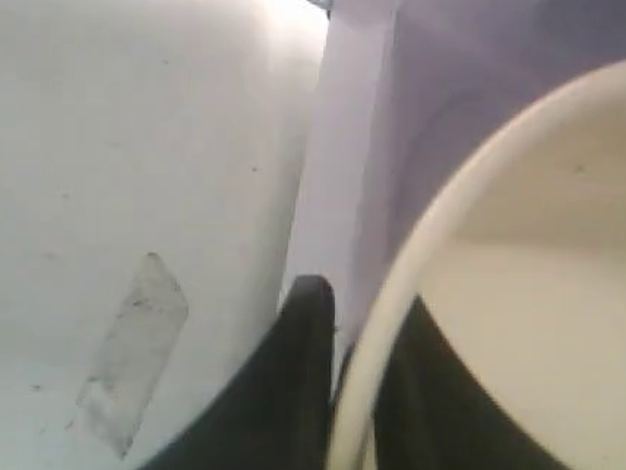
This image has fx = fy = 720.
Measured from the camera, the closer of the surface at (179, 154) and the surface at (5, 413) is the surface at (5, 413).
The distance from the camera to the surface at (2, 79) is 18.9 cm.
From the lens, the surface at (91, 469) is about 19.7 cm away.
The vector from the surface at (91, 469) to the surface at (2, 79) has a length of 10.2 cm.
The range from the camera to the surface at (44, 227) is 19.3 cm.
The depth of the surface at (168, 322) is 21.2 cm.
distance from the surface at (168, 322) to the surface at (179, 154) is roughly 4.9 cm
